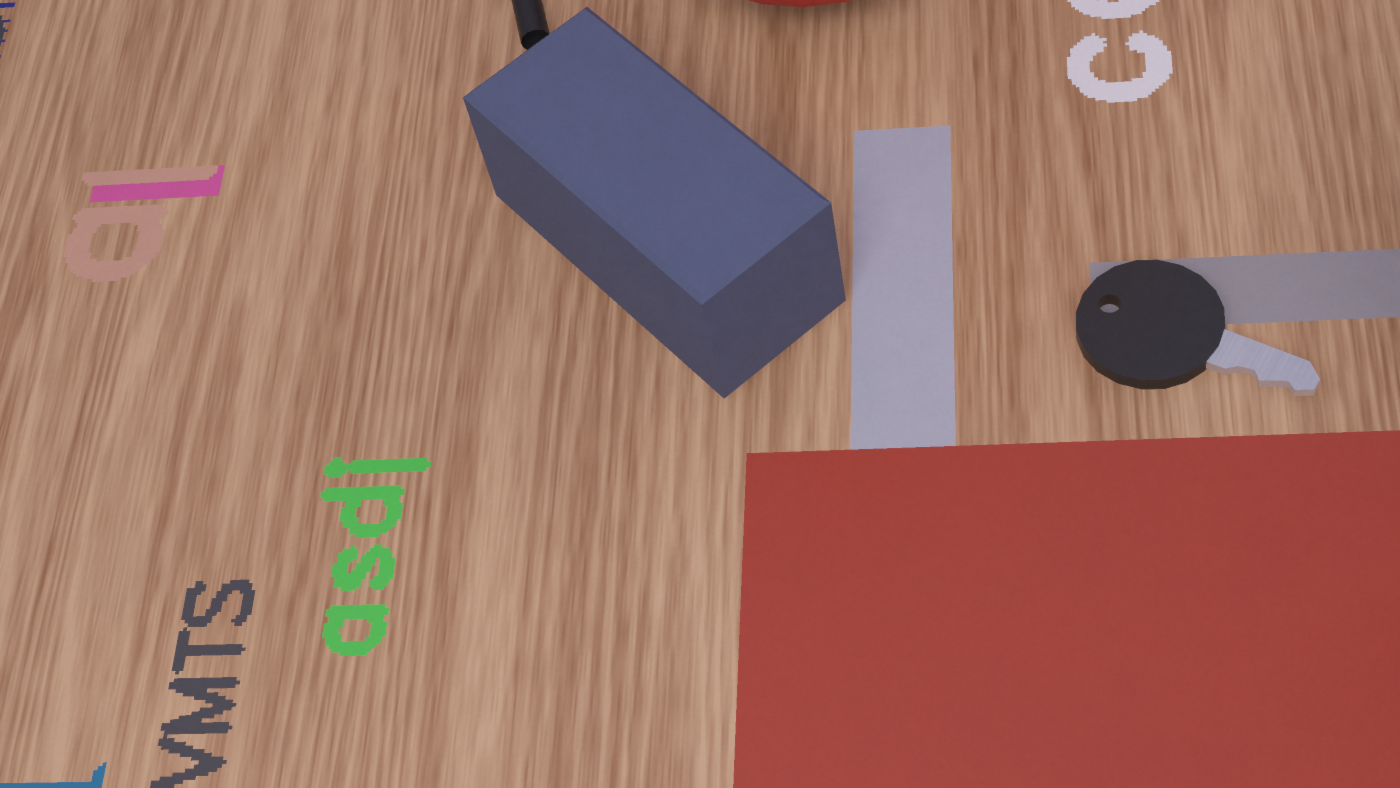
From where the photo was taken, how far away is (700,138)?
421 mm

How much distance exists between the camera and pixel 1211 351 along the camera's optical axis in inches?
16.34

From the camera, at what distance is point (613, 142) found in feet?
1.387

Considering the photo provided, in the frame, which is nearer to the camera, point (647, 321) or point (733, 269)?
point (733, 269)

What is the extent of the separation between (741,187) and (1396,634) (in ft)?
0.438

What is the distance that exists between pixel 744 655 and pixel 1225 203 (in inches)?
4.95

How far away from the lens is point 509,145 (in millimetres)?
431

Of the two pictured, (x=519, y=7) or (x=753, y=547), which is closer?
(x=753, y=547)

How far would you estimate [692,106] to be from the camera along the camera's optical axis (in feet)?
1.394

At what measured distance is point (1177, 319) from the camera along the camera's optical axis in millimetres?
420

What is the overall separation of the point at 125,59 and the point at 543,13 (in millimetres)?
91

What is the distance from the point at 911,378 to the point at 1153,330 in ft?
0.144

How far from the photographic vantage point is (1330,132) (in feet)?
1.448

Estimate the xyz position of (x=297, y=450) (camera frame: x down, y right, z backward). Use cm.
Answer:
(1.0, -7.4, -43.4)

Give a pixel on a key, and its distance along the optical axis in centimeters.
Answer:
(1173, 332), 41.8 centimeters

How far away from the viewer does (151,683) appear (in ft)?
1.350

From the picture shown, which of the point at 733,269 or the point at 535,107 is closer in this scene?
the point at 733,269

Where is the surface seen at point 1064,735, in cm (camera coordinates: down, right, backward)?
(5.5, 5.9, -38.2)
